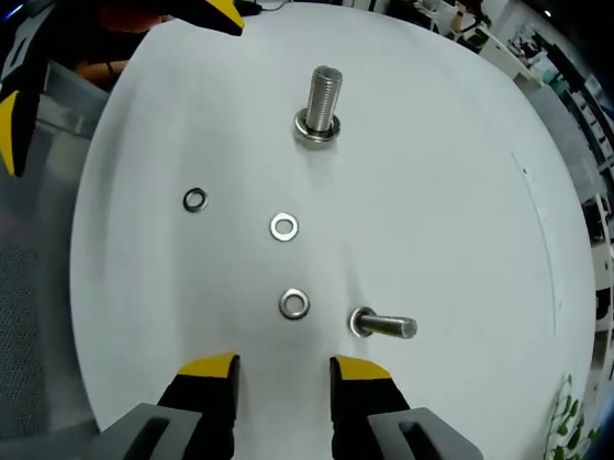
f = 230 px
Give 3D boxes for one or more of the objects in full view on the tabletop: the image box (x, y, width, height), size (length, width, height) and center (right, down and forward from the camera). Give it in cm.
metal bolt: [349, 306, 68, 33], [1.8, 1.3, 6.0], [3.9, 4.8, 11.3] cm
metal bolt: [294, 66, 49, 78], [3.3, 2.5, 6.5], [1.1, -8.3, 15.1] cm

